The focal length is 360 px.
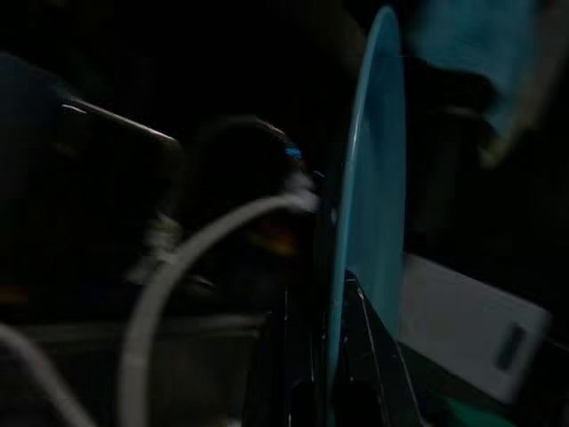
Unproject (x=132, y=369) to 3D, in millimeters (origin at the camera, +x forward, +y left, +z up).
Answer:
(316, 136, -137)

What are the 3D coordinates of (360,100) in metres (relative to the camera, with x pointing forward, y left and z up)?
(0.088, -0.018, 0.028)

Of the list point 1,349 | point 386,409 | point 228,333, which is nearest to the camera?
point 386,409

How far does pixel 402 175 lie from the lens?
0.219 metres

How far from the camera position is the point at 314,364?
69 millimetres

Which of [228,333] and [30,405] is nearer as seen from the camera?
[30,405]

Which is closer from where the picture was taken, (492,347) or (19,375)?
(19,375)

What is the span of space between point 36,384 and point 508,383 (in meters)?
0.702

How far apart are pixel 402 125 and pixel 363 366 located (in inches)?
6.63

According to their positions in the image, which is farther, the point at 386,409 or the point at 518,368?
the point at 518,368

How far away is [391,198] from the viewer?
0.219 metres

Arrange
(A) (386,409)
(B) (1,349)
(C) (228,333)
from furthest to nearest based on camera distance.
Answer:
1. (C) (228,333)
2. (B) (1,349)
3. (A) (386,409)

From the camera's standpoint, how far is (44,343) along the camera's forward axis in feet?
1.281

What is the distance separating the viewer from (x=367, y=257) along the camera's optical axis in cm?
20.1

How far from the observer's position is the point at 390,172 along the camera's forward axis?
0.216 metres

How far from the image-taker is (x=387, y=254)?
220mm

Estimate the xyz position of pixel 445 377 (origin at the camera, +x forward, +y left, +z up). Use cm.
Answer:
(64.9, -28.7, -29.7)

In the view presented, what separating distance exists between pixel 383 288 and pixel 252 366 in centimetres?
16.0

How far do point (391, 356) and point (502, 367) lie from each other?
2.353ft

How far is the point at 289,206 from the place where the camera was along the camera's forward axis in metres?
0.484

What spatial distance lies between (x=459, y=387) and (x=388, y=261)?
549 millimetres

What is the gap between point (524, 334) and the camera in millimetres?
644
